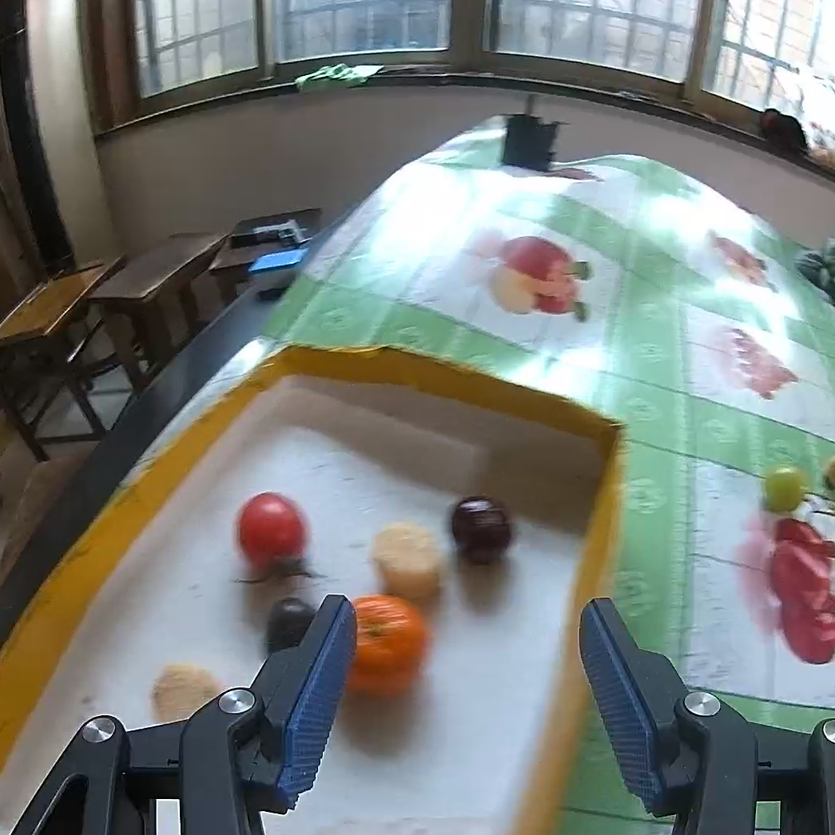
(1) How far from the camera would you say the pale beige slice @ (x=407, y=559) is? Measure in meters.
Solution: It's about 0.187 meters away.
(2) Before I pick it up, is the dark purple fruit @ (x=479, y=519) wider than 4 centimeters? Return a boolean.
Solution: False
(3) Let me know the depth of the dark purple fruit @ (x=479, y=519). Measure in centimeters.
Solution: The depth is 19.8 centimeters.
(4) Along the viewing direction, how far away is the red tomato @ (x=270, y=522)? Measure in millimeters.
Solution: Around 182 millimeters.
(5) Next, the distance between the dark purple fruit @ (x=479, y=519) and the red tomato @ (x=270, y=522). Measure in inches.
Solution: roughly 3.3 inches
